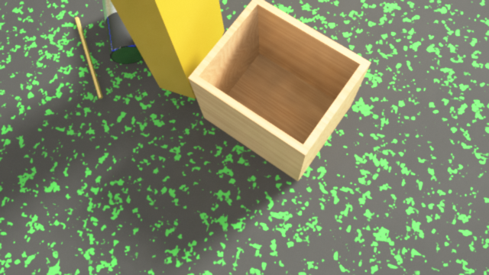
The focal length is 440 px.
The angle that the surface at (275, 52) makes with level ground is 90°.
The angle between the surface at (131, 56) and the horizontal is 90°.
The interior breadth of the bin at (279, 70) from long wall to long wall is 6.0 cm.
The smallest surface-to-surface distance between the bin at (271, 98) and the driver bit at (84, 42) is 7.9 cm.
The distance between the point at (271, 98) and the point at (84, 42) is 15.4 cm.
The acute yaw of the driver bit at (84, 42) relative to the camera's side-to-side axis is 69°.
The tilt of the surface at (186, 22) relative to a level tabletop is 90°.
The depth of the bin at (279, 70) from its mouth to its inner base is 6.2 cm.
